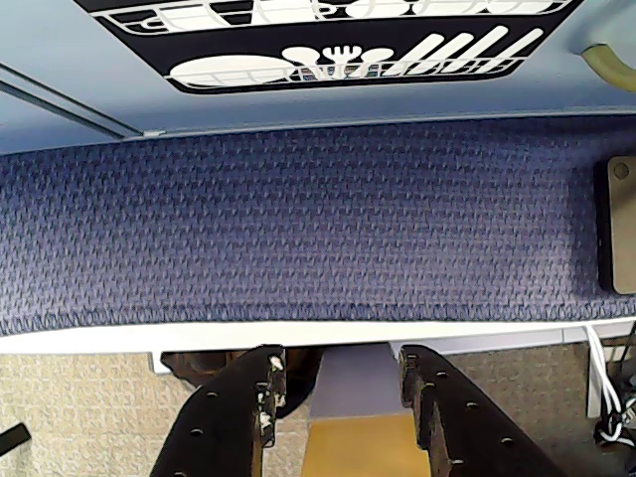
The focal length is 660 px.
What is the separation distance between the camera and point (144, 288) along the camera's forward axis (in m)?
0.249

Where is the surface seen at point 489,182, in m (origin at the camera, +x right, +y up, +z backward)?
(0.057, 0.020, -0.248)

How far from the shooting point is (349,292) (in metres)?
0.251

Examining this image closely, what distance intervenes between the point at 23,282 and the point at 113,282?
0.037 metres

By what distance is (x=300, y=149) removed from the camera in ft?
0.801

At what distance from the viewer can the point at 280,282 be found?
24.9 centimetres

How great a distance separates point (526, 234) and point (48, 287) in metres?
0.188

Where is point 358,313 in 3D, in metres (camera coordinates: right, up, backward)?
(0.007, -0.030, -0.252)

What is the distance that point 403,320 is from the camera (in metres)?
0.253

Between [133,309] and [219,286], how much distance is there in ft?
0.115

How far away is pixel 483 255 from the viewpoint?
0.826ft

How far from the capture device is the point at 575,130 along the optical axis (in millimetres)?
247

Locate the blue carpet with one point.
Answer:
(298, 238)

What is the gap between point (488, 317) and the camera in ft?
0.839

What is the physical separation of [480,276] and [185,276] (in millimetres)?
114
